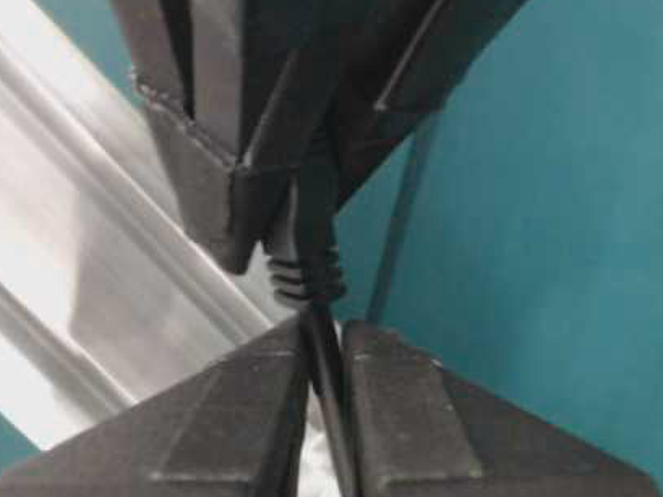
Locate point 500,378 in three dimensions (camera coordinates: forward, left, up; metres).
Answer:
(0.260, -0.042, -0.032)

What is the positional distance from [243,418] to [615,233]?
6.96 inches

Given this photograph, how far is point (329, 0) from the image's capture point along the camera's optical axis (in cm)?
10.6

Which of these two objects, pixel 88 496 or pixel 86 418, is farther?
pixel 86 418

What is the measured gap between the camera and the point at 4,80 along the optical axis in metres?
0.21

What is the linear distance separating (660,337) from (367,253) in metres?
0.08

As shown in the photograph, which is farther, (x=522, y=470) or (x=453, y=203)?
(x=453, y=203)

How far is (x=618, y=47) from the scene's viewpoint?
0.27 meters

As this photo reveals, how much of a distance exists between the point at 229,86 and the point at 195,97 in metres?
0.01

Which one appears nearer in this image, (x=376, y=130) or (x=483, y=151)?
(x=376, y=130)

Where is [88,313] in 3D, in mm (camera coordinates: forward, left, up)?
(216, 50, -13)

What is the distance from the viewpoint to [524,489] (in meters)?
0.09

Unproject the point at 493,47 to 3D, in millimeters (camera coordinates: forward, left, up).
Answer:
(257, -39, 48)

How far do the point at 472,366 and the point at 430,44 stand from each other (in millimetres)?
136

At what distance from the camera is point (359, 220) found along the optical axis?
251 mm

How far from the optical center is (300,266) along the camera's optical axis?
5.45 inches

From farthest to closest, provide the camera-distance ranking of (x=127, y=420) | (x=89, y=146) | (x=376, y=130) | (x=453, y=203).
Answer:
(x=453, y=203) → (x=89, y=146) → (x=376, y=130) → (x=127, y=420)

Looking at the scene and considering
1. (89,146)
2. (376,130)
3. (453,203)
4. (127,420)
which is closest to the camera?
(127,420)

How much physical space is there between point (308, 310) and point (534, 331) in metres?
0.13

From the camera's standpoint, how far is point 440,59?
0.457ft

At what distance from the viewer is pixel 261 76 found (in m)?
0.11

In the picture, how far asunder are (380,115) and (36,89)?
0.09 metres

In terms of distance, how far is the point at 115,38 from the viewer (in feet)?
0.77
